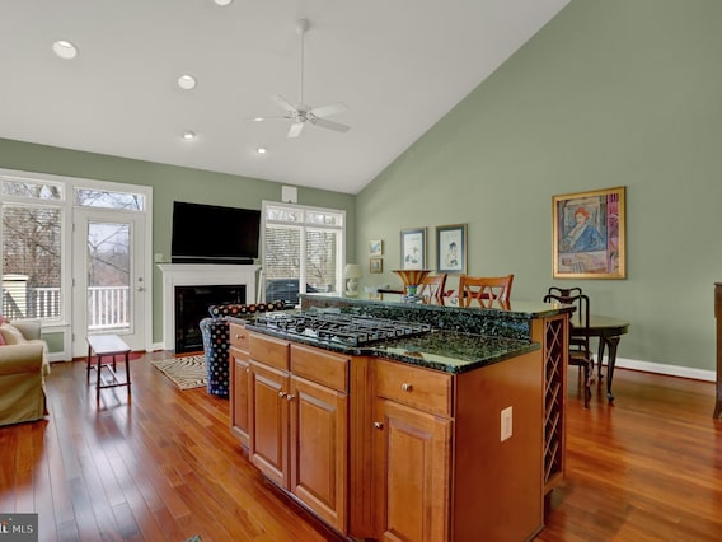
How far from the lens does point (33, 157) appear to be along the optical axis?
5086mm

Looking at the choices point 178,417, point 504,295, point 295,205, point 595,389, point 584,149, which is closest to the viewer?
point 504,295

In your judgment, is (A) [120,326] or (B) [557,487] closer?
(B) [557,487]

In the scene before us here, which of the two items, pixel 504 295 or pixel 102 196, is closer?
pixel 504 295

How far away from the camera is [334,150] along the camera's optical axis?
6.73 metres

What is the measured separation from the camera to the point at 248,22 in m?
4.13

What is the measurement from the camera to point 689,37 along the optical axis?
4377mm

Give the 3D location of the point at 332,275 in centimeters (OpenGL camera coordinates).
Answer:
(-58, -9, -826)

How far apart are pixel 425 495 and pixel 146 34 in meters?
4.67

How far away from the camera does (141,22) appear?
3859mm

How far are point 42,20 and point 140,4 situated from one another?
89cm

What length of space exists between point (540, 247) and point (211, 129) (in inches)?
189

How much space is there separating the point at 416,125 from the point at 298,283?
352 centimetres

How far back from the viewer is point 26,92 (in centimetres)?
433

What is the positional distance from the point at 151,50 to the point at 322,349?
13.2ft

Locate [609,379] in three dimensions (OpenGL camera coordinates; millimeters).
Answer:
(2331, -1019, -3829)

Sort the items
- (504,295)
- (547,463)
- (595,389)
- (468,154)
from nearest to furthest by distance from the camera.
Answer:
(547,463) → (504,295) → (595,389) → (468,154)

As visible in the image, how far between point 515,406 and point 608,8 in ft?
17.4

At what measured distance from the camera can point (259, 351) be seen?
2317 mm

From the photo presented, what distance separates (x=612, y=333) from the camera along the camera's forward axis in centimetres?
371

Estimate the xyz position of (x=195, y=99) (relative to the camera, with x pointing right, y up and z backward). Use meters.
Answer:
(-2.04, 2.11, -4.98)

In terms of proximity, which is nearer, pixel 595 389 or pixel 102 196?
pixel 595 389

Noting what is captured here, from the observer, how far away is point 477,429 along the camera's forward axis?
154 centimetres
